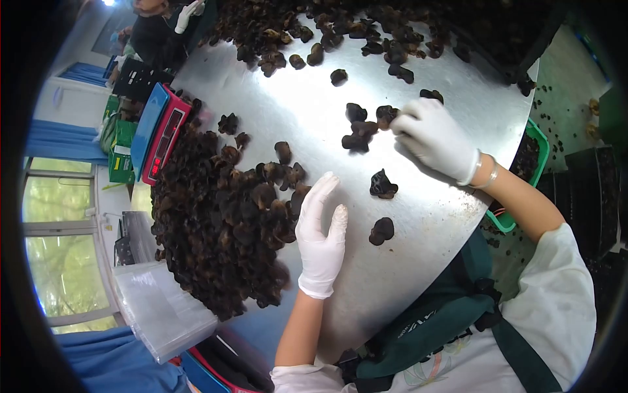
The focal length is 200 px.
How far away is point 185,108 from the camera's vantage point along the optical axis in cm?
43.3

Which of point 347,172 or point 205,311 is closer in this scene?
point 347,172

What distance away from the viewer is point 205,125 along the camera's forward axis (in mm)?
445

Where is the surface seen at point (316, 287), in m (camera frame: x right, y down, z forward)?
(-0.016, 0.117, 0.250)

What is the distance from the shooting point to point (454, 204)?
263 mm

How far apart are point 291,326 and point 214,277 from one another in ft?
0.748

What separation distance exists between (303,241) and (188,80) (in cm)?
74.0

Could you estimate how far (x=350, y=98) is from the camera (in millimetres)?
322

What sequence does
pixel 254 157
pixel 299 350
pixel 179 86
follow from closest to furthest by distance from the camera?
pixel 299 350 < pixel 254 157 < pixel 179 86

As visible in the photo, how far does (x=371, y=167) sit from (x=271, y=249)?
0.741 ft

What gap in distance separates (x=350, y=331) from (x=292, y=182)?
11.70 inches

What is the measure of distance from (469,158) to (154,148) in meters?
0.757

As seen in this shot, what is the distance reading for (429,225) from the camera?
10.88 inches

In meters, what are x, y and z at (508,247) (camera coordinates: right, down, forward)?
(1.092, 0.292, 0.828)

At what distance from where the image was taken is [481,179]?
210 mm

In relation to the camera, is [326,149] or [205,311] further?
[205,311]

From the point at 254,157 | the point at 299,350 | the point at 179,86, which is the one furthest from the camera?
the point at 179,86

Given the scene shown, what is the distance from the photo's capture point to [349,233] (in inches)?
12.51

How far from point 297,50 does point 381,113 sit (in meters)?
0.255

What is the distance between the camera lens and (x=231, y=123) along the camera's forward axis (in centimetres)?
39.2

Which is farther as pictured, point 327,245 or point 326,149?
point 326,149

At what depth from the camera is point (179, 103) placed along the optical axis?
0.414m

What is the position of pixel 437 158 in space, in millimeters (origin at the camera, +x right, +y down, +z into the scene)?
(139, -53, 226)
